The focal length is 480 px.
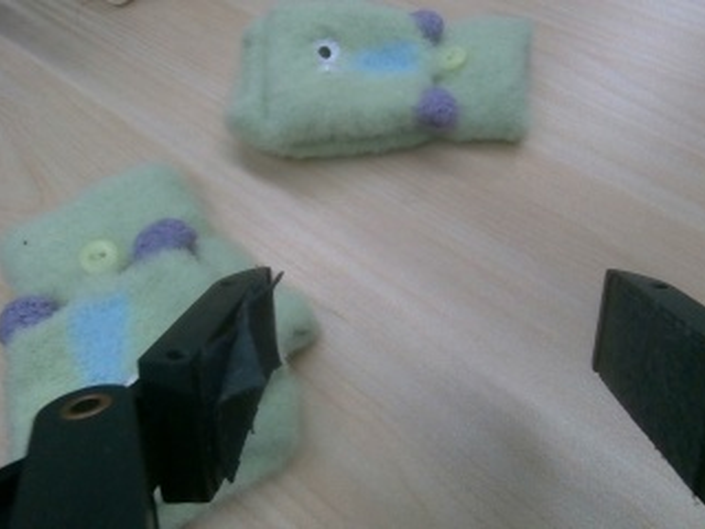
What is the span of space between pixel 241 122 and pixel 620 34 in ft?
0.551

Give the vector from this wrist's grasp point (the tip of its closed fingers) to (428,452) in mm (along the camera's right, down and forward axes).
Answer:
(3, 45, 17)

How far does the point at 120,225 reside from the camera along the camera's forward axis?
0.158m

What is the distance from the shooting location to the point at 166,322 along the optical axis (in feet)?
0.444

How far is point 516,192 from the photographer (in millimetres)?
166

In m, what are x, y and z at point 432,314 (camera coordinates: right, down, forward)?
(0.025, 0.015, 0.148)

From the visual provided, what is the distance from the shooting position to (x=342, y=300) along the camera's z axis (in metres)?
0.154

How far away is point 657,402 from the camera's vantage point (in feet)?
0.246

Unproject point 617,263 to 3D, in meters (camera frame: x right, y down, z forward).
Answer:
(0.086, 0.000, 0.148)

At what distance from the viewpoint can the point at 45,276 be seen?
0.153 meters

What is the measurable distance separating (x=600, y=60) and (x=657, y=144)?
0.049m

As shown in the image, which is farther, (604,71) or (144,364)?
(604,71)

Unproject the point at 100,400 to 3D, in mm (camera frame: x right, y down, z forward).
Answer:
(-34, 18, 67)

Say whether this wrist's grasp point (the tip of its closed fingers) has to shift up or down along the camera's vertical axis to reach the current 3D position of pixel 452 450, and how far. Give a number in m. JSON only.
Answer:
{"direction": "down", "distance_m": 0.044}

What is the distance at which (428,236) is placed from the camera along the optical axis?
0.531 feet

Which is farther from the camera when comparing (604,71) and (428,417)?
(604,71)

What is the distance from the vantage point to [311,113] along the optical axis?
163mm

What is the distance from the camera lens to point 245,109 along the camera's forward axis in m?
0.172

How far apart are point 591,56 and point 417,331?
146mm

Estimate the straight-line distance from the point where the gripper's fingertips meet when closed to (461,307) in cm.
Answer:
4.0

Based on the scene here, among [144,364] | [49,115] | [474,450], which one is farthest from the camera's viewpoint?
[49,115]

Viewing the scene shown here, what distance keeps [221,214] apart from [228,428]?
0.114 metres

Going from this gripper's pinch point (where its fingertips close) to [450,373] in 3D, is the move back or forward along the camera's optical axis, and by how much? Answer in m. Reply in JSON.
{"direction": "forward", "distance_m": 0.027}

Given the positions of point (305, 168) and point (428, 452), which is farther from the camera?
point (305, 168)

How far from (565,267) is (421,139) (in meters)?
0.067

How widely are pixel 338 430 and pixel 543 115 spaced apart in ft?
0.459

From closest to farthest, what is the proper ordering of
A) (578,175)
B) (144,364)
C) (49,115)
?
1. (144,364)
2. (578,175)
3. (49,115)
